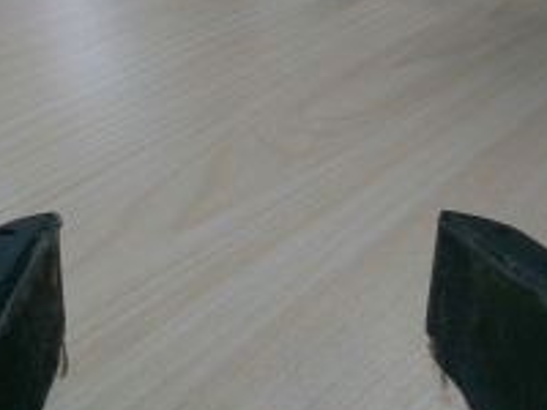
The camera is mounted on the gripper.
The camera is separated from the spot at (247, 69) by 33.6 cm.
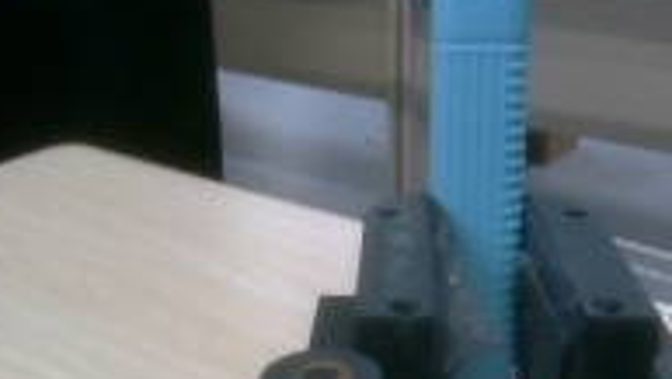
The camera is separated from the spot at (398, 19) by 159.2 cm.
